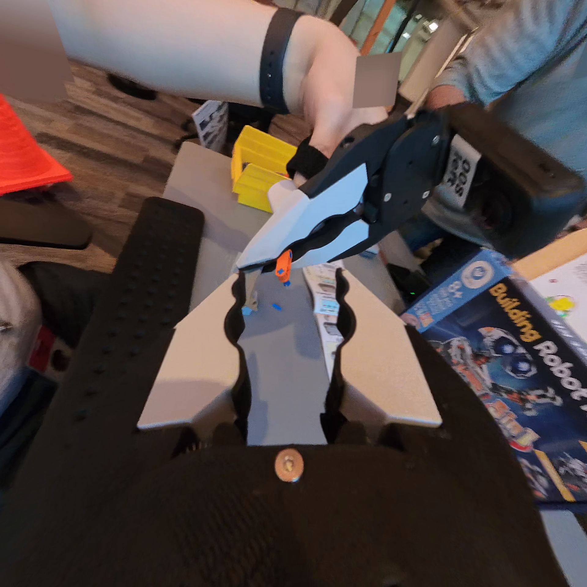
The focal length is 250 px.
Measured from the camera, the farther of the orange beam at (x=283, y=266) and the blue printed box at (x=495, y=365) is the blue printed box.
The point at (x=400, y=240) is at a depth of 0.882m.
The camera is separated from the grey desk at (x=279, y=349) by 0.378m.
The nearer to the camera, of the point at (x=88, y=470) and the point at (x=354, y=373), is the point at (x=88, y=470).
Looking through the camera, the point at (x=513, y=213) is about 0.126m away.
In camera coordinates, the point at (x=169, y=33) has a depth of 0.203m.
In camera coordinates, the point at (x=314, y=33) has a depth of 0.183m.
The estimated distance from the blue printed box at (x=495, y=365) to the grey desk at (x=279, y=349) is 0.312m.
